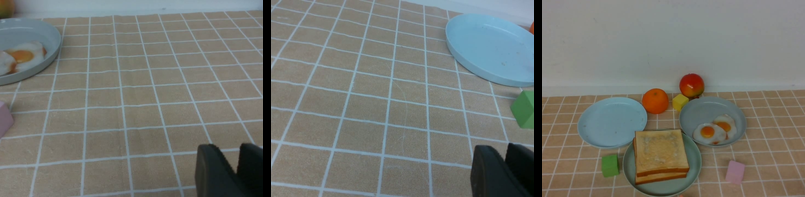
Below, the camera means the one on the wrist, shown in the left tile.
Can you estimate how far the point at column 240, row 140 is from the egg plate near column 1, row 34?
around 16.8 in
Can you estimate how far the point at column 133, row 56 is from the point at column 84, row 115?
around 5.9 in
Can you estimate how far the point at column 184, row 48 is from the point at column 1, row 45?
around 12.6 in
